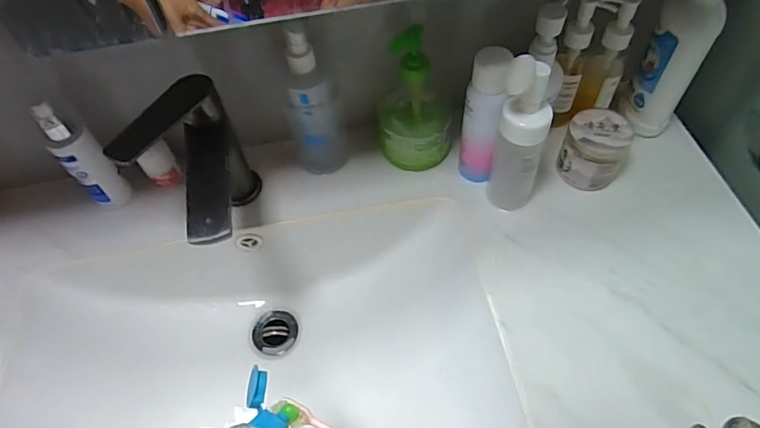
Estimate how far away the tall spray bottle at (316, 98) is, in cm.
54.0
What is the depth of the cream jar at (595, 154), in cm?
54.8
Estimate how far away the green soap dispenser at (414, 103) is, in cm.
54.5
